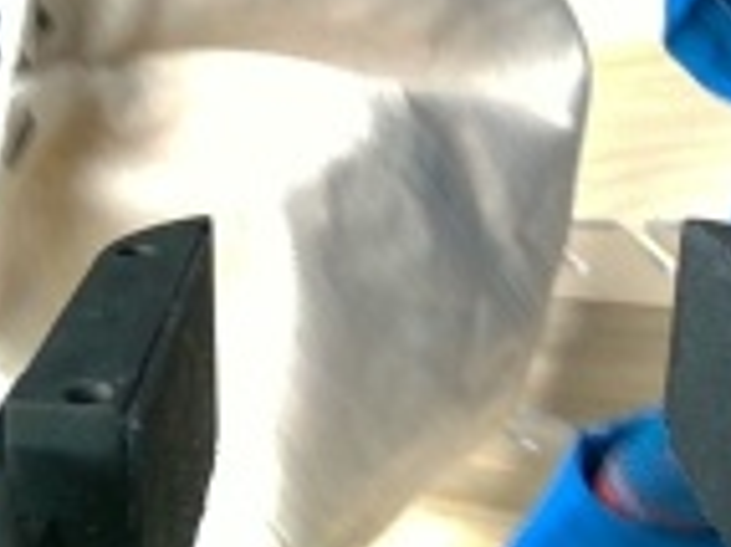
Give the depth of point 247,217 relative to the camera. Give it in centimeters. Roughly is fine.
Answer:
~24 cm.
How far is the cream-white fabric cap located at 345,212 from me, looking through this camera in centimeters? Roughly is fine.
Answer:
~24 cm.
depth from camera for point 493,324
Give it in centimeters. Roughly is fine.
Answer:
~28 cm.
